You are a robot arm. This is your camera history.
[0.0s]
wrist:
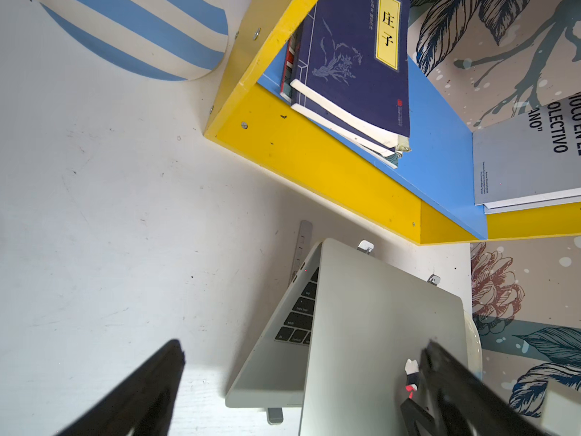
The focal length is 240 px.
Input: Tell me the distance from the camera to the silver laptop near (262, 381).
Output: 0.282 meters
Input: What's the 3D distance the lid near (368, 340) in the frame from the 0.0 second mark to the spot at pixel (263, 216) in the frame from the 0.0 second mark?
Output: 0.198 meters
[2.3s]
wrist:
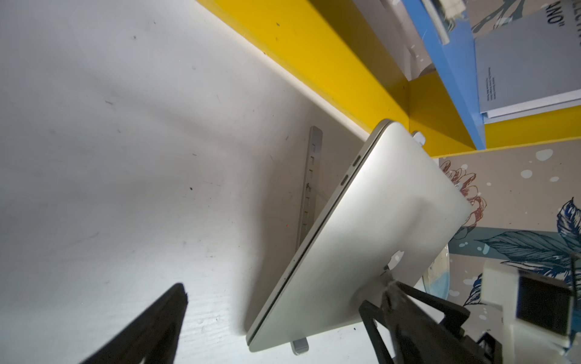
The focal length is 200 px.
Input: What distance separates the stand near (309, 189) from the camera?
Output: 0.266 meters
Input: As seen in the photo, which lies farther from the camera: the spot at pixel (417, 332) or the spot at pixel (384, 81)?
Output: the spot at pixel (384, 81)
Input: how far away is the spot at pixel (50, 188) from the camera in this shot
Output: 0.121 meters
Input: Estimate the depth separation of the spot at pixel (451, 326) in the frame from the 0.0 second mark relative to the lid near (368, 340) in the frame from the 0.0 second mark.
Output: 0.094 meters
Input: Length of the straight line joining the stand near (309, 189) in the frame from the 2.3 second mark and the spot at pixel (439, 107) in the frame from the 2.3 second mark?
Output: 0.393 meters
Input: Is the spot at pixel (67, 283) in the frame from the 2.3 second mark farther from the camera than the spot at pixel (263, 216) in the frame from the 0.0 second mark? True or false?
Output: false
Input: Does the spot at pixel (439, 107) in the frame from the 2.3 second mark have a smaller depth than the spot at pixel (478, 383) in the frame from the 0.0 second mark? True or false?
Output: false
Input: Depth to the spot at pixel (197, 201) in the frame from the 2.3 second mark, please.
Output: 0.175 meters
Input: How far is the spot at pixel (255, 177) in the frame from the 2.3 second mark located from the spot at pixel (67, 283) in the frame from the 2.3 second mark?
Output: 0.149 meters
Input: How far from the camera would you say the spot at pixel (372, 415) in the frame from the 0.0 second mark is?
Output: 0.222 meters
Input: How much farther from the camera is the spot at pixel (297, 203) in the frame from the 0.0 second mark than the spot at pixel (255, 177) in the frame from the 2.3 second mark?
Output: 0.172 meters
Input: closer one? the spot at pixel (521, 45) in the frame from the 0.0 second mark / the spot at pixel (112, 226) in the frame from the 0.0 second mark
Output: the spot at pixel (112, 226) in the frame from the 0.0 second mark
